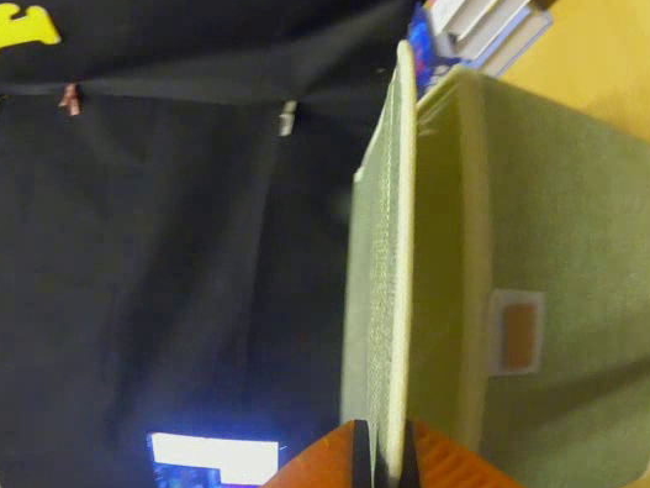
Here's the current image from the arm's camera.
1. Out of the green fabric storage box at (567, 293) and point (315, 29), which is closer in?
green fabric storage box at (567, 293)
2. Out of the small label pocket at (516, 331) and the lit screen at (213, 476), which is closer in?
small label pocket
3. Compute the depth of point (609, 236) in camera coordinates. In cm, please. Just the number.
17.9
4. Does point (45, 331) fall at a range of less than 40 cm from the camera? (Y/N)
N
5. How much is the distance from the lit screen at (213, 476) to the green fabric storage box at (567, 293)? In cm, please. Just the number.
97.2
